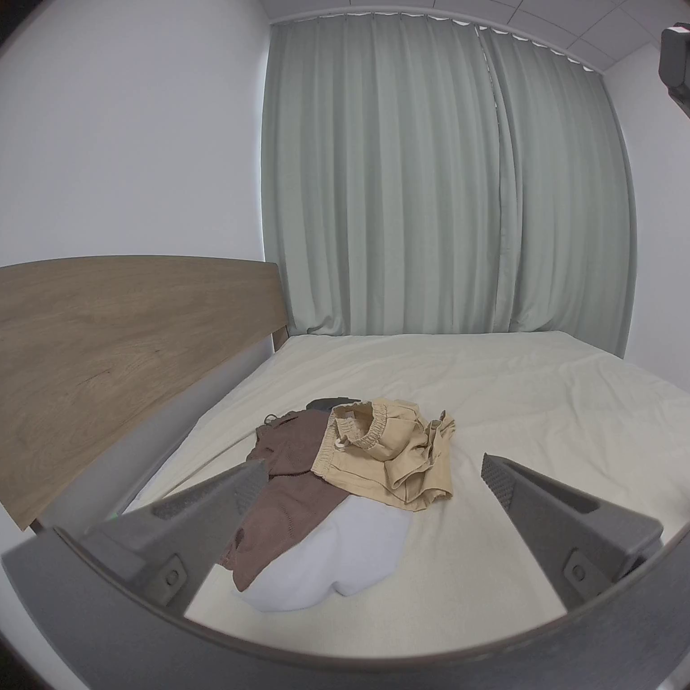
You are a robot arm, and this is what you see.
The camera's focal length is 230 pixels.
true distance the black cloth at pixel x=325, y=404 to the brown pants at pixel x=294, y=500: 30 cm.
